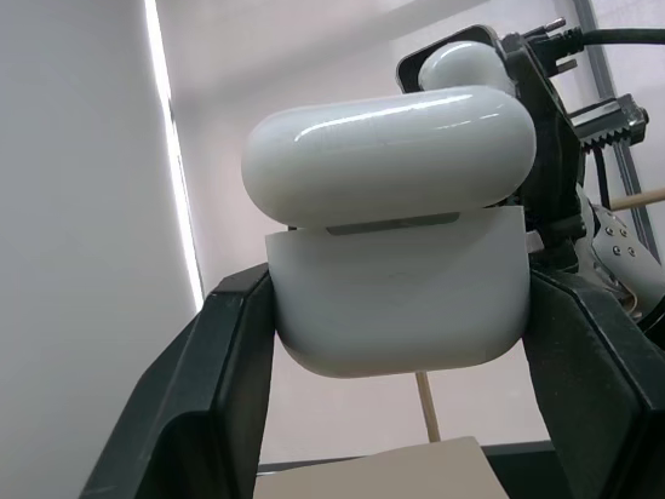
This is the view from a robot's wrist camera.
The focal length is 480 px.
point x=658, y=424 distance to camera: 0.06 m
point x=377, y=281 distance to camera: 0.09 m
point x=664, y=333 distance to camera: 0.27 m
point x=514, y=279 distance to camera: 0.09 m
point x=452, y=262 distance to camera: 0.09 m
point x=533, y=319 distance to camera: 0.09 m
